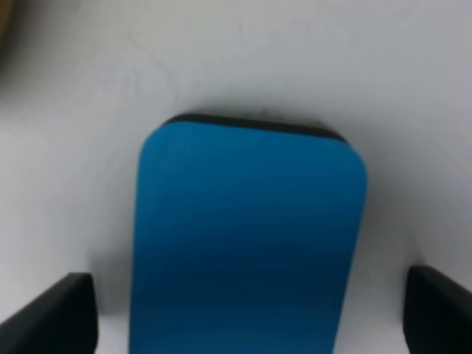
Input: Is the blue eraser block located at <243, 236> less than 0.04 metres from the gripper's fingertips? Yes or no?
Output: Yes
